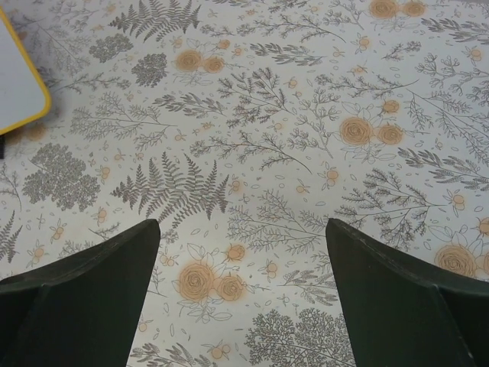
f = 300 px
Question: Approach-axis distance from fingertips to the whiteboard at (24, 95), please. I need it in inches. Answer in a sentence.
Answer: Only counting the approach direction, the whiteboard at (24, 95) is forward of the fingertip plane by 10.8 inches.

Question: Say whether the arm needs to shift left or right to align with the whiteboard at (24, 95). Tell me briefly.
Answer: Measured against the claw, the whiteboard at (24, 95) lies left.

